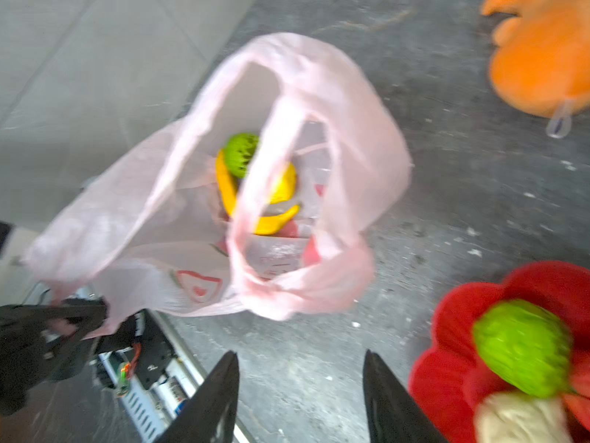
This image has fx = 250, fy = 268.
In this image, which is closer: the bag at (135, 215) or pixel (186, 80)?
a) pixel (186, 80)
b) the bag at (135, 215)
b)
